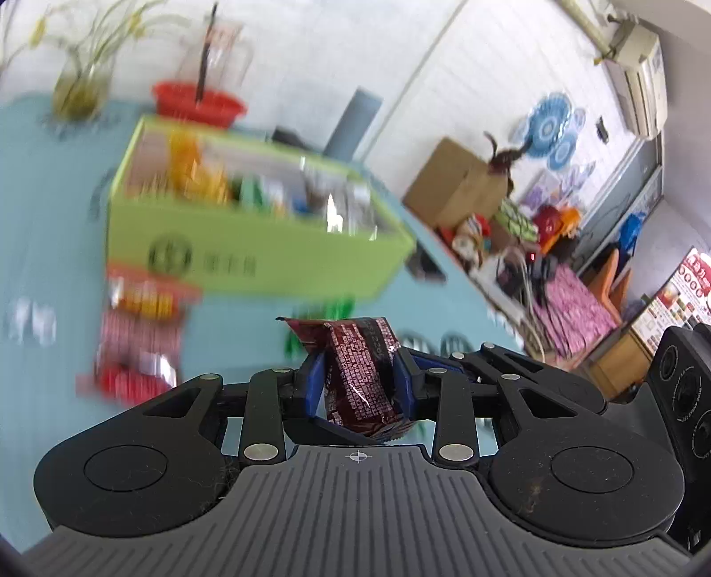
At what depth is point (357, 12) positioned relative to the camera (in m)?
0.55

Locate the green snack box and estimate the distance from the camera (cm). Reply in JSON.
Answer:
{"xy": [249, 240], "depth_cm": 24.3}

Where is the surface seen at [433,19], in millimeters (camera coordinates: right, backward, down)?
(174, -616, -637)

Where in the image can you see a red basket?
(201, 107)

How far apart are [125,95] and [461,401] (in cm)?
73.9

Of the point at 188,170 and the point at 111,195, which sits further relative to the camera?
the point at 188,170

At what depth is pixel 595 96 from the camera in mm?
1055

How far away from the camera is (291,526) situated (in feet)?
0.13

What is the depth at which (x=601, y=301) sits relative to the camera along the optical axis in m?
2.17

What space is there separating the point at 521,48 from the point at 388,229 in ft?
2.96

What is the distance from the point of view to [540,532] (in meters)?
0.04

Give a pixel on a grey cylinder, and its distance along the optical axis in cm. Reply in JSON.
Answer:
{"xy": [353, 124], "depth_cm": 60.0}

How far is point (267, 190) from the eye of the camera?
0.30m

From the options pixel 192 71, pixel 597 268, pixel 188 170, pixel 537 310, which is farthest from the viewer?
pixel 597 268

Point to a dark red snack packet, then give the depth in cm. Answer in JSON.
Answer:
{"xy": [360, 369], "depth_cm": 13.4}

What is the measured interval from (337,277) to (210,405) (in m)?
0.25

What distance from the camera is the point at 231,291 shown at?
27.3 cm

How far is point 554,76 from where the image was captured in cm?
89.1

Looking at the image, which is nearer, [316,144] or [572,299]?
[316,144]

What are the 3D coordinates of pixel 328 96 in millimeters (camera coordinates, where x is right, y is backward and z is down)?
(-80, -685, -422)

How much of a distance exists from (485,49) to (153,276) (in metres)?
0.97

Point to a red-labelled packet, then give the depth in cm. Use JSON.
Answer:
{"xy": [138, 329], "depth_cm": 17.8}
